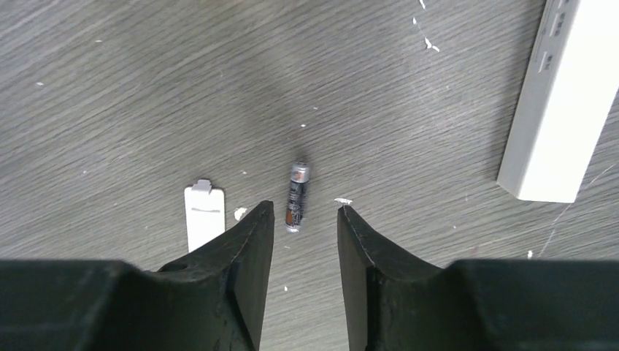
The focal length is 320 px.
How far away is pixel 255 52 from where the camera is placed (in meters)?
0.164

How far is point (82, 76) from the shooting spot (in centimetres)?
17.2

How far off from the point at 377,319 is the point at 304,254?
0.144 meters

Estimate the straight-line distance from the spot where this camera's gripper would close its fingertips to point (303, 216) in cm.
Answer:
4.6

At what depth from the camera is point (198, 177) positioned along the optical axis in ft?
0.622

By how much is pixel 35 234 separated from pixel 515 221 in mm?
310

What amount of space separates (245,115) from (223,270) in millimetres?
118

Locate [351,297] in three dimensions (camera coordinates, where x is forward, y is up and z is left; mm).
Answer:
(101, -38, -13)

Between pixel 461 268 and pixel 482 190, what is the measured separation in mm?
170

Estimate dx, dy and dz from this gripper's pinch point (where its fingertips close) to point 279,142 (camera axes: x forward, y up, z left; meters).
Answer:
(0.030, 0.036, 0.015)

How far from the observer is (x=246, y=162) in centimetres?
18.5

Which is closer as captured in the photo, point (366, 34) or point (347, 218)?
point (347, 218)

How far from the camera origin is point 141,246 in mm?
209

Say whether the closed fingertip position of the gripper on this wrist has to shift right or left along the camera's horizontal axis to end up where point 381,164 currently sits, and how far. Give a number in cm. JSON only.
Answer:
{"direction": "right", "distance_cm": 4.3}

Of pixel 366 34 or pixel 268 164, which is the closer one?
pixel 366 34

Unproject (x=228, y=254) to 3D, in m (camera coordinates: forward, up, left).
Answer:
(0.087, -0.021, 0.023)

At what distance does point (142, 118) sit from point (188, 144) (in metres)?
0.029

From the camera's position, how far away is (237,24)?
15.9 centimetres

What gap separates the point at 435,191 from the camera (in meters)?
0.186

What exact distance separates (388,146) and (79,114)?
17.7 cm

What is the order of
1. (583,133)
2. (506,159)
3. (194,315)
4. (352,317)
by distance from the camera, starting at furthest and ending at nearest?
(506,159)
(583,133)
(352,317)
(194,315)

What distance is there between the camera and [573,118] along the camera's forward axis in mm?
144

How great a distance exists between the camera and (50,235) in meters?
0.209

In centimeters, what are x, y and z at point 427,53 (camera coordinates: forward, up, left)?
(16.0, 6.3, -5.9)

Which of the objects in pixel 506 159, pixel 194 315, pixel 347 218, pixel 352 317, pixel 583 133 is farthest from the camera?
pixel 506 159

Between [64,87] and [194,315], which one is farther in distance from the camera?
[64,87]

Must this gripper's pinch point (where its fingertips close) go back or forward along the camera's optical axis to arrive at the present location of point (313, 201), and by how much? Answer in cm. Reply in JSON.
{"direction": "forward", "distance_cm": 4.2}
